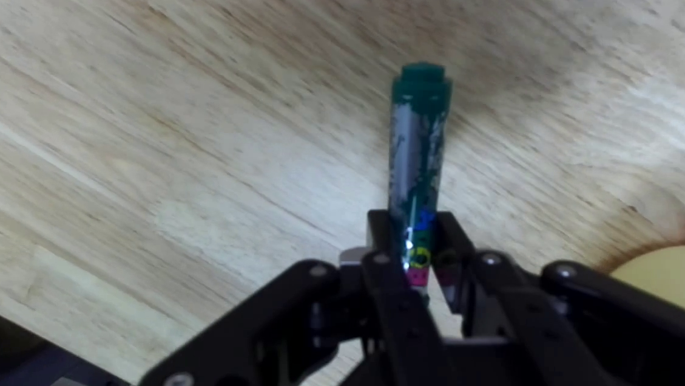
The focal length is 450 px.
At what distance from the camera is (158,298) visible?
264 mm

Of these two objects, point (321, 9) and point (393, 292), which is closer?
point (393, 292)

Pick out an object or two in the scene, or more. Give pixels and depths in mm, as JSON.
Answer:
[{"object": "cup", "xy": [674, 277], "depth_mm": 197}]

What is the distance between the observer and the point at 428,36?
0.620ft

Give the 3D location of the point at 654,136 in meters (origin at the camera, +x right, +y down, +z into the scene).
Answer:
(0.137, -0.025, 0.198)

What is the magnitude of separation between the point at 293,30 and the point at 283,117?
0.04 meters

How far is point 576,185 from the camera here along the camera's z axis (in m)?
0.21

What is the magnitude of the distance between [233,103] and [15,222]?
0.15 meters

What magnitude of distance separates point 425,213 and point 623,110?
0.11 meters

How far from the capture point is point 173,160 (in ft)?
0.74

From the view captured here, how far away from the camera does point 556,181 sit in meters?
0.21

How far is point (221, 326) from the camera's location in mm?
97

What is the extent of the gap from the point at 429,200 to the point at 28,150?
21.1 centimetres

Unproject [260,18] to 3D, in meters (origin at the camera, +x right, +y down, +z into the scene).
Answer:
(-0.036, -0.076, 0.192)

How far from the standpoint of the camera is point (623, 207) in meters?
0.21

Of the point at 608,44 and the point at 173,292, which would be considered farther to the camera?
the point at 173,292

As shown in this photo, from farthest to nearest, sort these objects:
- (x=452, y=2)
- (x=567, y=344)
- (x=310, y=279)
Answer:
(x=452, y=2) > (x=310, y=279) > (x=567, y=344)

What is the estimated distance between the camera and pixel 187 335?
275mm
